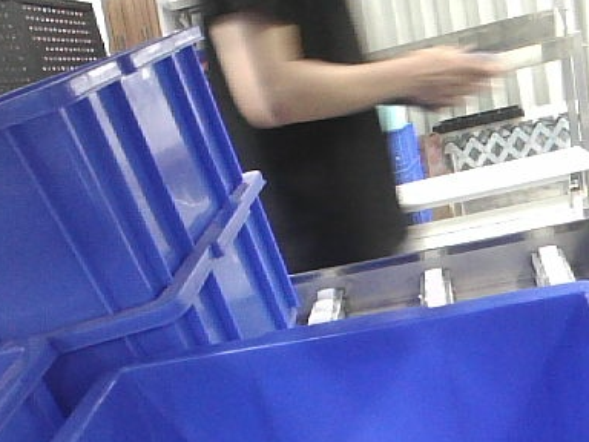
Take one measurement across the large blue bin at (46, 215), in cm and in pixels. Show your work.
True size ≈ 15.7 cm
Edge pixels: (5, 96), (82, 319)
Size in the image = √((82 − 5)² + (319 − 96)²) = 236 px
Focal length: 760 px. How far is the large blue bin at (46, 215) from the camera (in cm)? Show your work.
Distance = focal length × true size ÷ size in the image = 760 × 15.7 ÷ 236 = 50.6 cm
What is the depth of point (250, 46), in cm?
114.6
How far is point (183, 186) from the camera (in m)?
0.661
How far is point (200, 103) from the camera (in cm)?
75.0
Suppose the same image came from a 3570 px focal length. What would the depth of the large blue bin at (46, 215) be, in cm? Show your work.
Distance = focal length × true size ÷ size in the image = 3570 × 15.7 ÷ 236 = 237.5 cm
